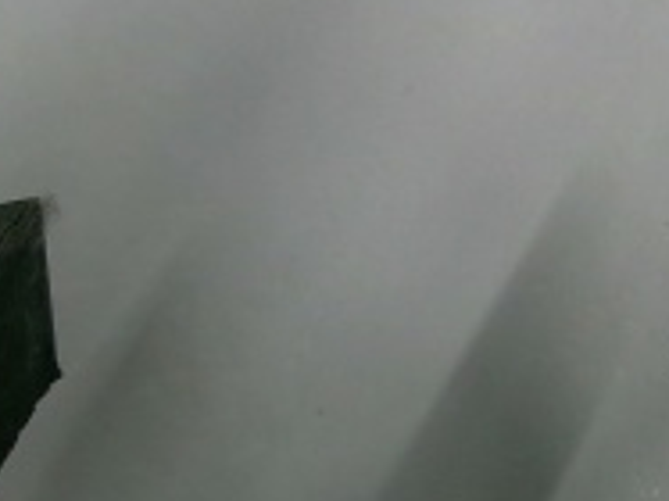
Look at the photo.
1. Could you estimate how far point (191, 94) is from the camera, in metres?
about 0.126 m
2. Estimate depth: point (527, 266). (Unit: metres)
about 0.128 m
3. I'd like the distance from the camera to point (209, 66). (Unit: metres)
about 0.127 m
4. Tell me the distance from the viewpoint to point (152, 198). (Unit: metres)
about 0.122 m
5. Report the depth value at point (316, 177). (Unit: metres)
about 0.126 m
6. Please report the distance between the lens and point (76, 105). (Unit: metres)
about 0.123 m
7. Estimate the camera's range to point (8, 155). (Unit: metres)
about 0.120 m
